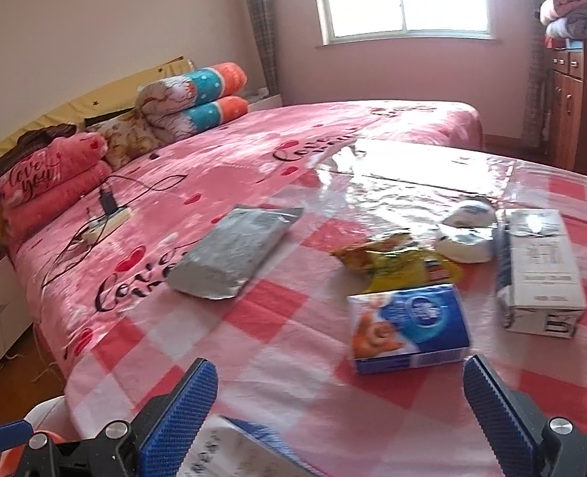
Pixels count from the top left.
How far does the camera sit from the point at [553, 121], in millimetres?
1480 mm.

How far is the point at [157, 402] located from the point at [434, 284], in millimetres?
191 mm.

depth from camera for the point at [157, 402]
Use millimetres.
83 mm.

The point at [520, 387] and the point at [434, 284]: which one is nearer to the camera?
The point at [520, 387].

